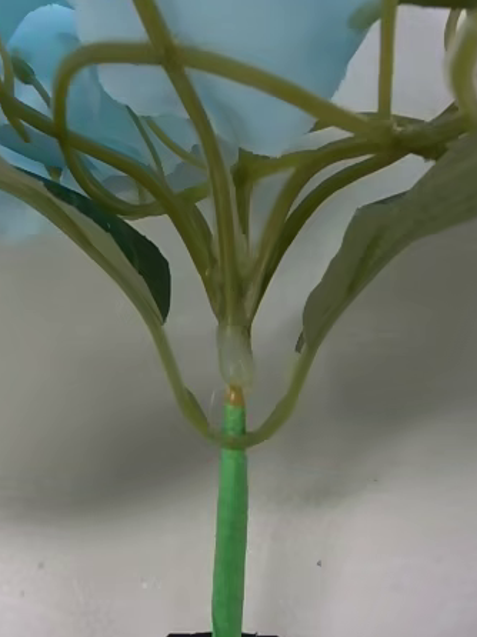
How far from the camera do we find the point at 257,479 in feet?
0.36

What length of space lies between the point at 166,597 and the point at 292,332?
0.06m

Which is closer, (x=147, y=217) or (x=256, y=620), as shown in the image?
(x=256, y=620)

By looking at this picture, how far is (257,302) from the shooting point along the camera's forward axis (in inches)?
4.69

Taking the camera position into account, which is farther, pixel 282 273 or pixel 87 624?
pixel 282 273

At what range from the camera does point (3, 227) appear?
0.13 meters

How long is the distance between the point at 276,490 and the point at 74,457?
42 mm

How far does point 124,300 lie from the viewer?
4.81 inches

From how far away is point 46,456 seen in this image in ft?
0.37

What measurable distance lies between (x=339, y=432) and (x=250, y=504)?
2.3cm

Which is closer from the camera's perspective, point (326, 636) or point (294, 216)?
point (326, 636)

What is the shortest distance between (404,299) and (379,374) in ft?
0.06

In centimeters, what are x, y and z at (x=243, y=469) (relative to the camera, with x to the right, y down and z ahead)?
(0.1, 2.9, 10.7)

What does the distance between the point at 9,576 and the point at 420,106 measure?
13.6 centimetres

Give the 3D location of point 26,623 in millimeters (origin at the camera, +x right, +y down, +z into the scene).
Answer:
(-42, 60, 104)

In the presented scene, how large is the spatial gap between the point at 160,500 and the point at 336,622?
4.1cm

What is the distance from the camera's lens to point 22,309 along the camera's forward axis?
122 mm

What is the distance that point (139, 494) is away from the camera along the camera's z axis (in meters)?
0.11

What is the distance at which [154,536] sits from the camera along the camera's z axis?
0.11 meters

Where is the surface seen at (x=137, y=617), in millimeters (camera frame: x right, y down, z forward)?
(-20, 58, 103)

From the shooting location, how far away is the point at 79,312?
12.2cm
